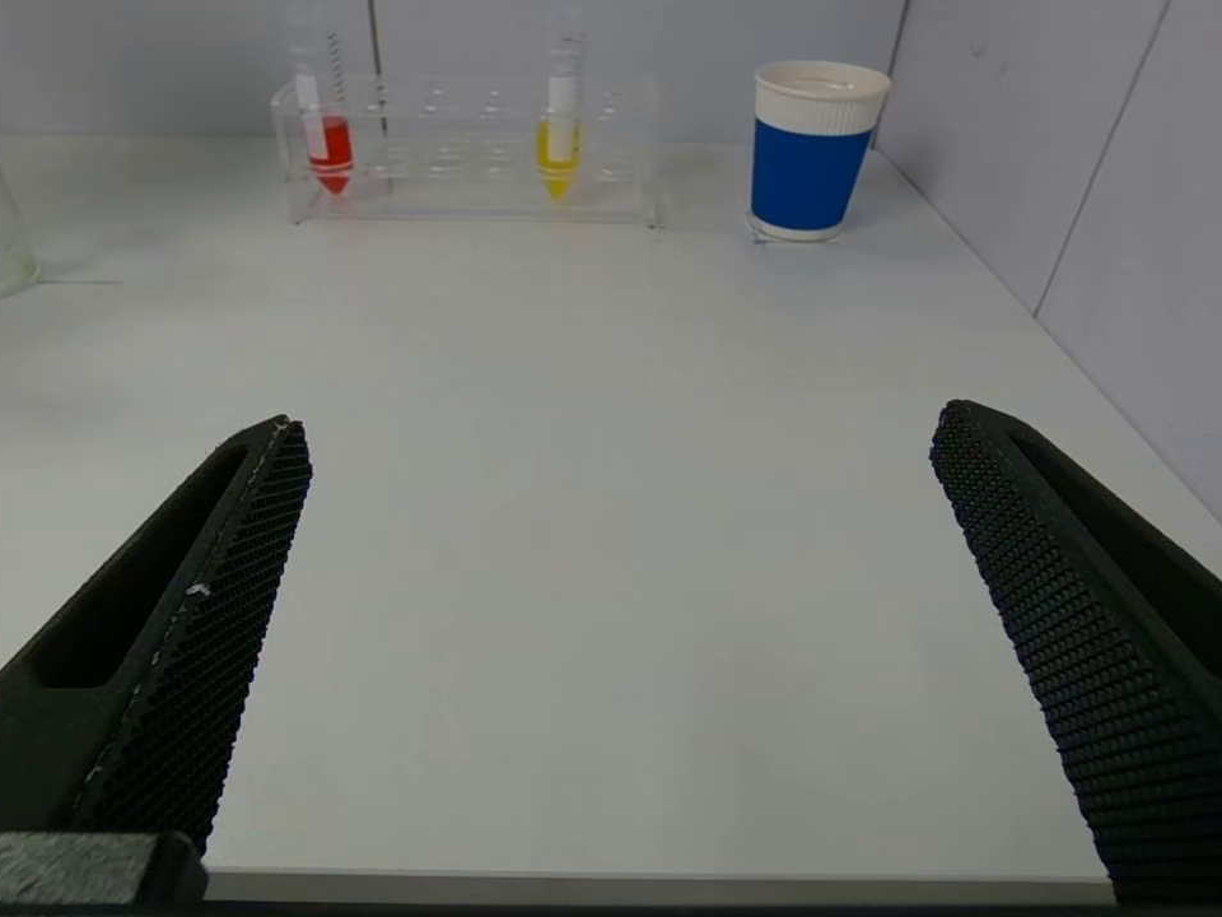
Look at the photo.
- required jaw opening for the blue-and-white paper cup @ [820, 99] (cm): 6.3
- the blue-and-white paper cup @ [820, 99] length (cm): 10.7
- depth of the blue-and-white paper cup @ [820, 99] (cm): 45.6
